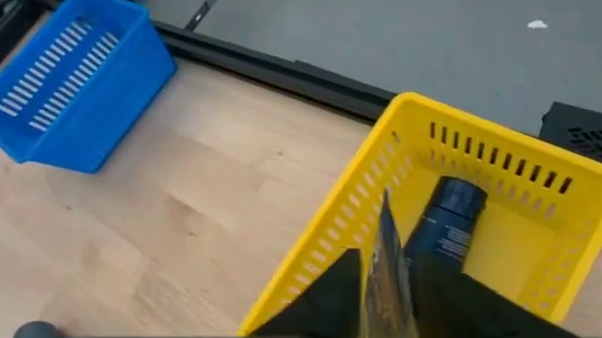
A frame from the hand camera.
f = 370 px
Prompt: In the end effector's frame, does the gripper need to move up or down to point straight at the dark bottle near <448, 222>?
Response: Down.

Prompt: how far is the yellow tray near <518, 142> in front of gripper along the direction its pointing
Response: 6.8 cm.

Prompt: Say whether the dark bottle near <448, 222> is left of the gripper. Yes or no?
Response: No.

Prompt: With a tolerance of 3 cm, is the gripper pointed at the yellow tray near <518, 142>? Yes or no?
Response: No.

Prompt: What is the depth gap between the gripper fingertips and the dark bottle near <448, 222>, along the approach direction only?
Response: 8.5 cm.

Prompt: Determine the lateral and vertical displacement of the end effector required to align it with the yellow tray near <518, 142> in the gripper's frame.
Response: 6.4 cm to the right, 2.3 cm up.

